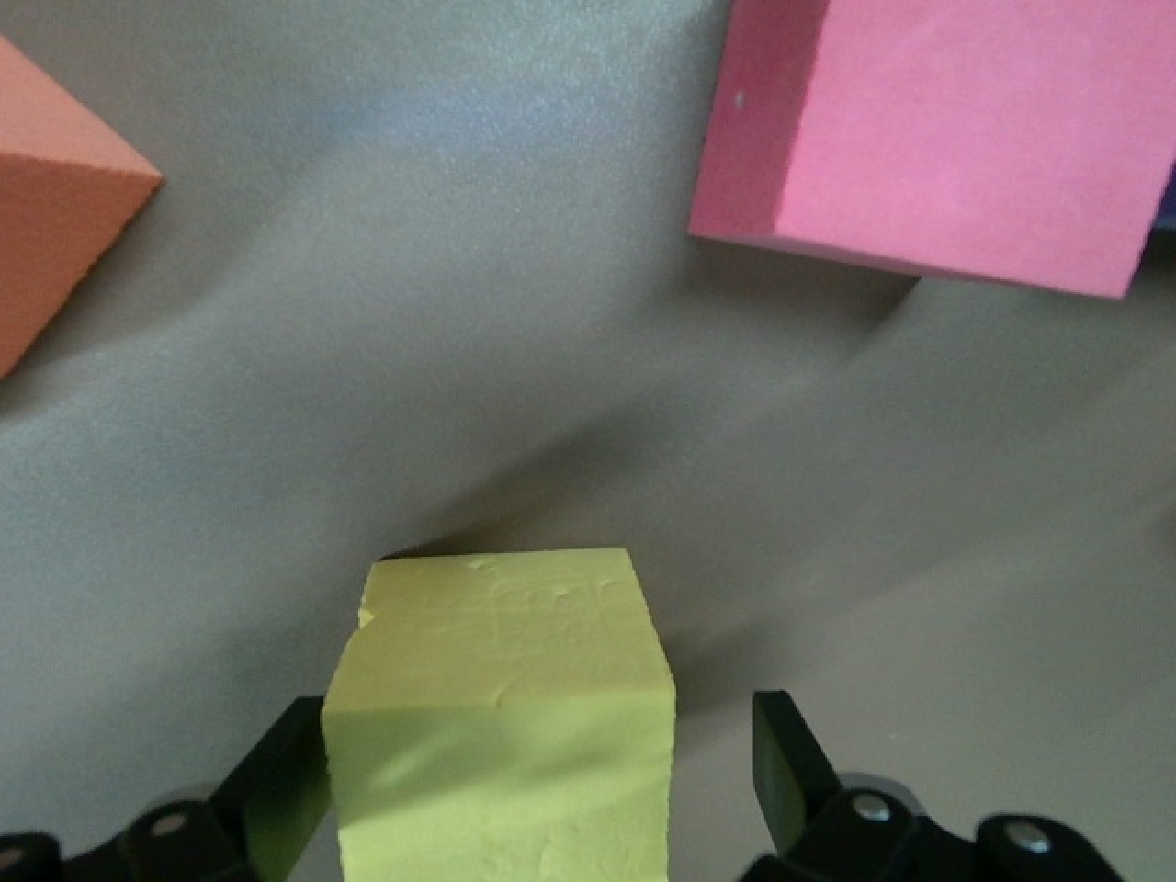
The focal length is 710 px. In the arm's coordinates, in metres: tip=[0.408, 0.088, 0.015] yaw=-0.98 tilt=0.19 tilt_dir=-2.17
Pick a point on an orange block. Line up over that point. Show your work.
Orange block: pixel (76, 182)
Where the gripper would land: (545, 702)
Offset right in the image ≈ -0.078 m
Offset up in the image ≈ 0.114 m
Image right, in the arm's axes = (cos(yaw), sin(yaw)) = (cos(-0.98), sin(-0.98)) = (0.557, -0.830)
Image up, in the arm's axes = (-sin(yaw), cos(yaw)) = (0.830, 0.557)
Move = offset right × image right + offset up × image up = -0.078 × (0.557, -0.830) + 0.114 × (0.830, 0.557) = (0.051, 0.128) m
Goal = tip + move = (0.408, 0.088) + (0.051, 0.128) = (0.459, 0.216) m
Distance to move = √(0.051² + 0.128²) = 0.138 m
Lined up before moving (within 0.02 m)? 0.138 ≥ 0.02, so no
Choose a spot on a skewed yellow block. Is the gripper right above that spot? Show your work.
Skewed yellow block: pixel (500, 708)
Where the gripper would land: (545, 702)
Offset right in the image ≈ -0.007 m
Offset up in the image ≈ 0.029 m
Image right, in the arm's axes = (cos(yaw), sin(yaw)) = (cos(-0.98), sin(-0.98)) = (0.557, -0.830)
Image up, in the arm's axes = (-sin(yaw), cos(yaw)) = (0.830, 0.557)
Move = offset right × image right + offset up × image up = -0.007 × (0.557, -0.830) + 0.029 × (0.830, 0.557) = (0.020, 0.022) m
Goal = tip + move = (0.408, 0.088) + (0.020, 0.022) = (0.428, 0.110) m
Distance to move = √(0.020² + 0.022²) = 0.030 m
Lined up (within 0.02 m)? 0.030 ≥ 0.02, so no
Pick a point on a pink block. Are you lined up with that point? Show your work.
Pink block: pixel (978, 138)
Where the gripper would land: (545, 702)
Offset right in the image ≈ 0.063 m
Offset up in the image ≈ 0.115 m
Image right, in the arm's axes = (cos(yaw), sin(yaw)) = (cos(-0.98), sin(-0.98)) = (0.557, -0.830)
Image up, in the arm's axes = (-sin(yaw), cos(yaw)) = (0.830, 0.557)
Move = offset right × image right + offset up × image up = 0.063 × (0.557, -0.830) + 0.115 × (0.830, 0.557) = (0.131, 0.012) m
Goal = tip + move = (0.408, 0.088) + (0.131, 0.012) = (0.539, 0.100) m
Distance to move = √(0.131² + 0.012²) = 0.132 m
Lined up (within 0.02 m)? 0.132 ≥ 0.02, so no
